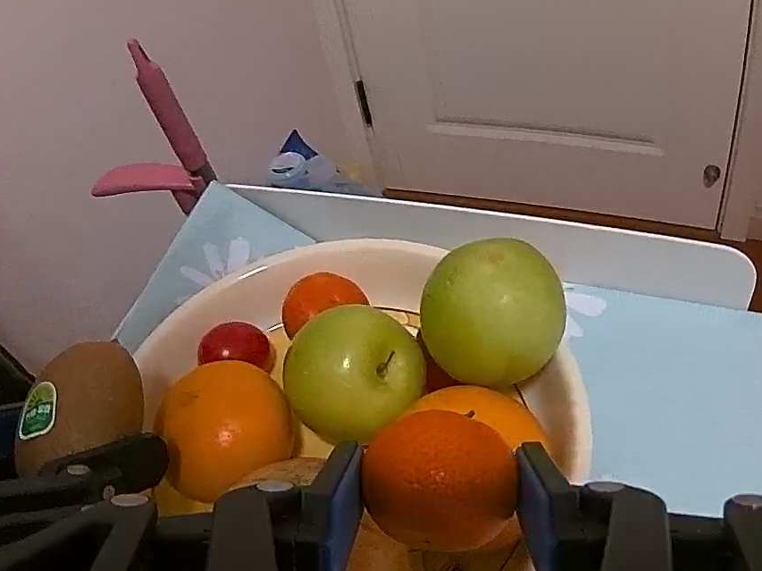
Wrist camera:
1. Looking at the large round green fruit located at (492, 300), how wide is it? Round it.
5 centimeters
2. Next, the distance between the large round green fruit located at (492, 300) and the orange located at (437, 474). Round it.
10 centimeters
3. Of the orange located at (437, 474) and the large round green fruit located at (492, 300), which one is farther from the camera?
the large round green fruit
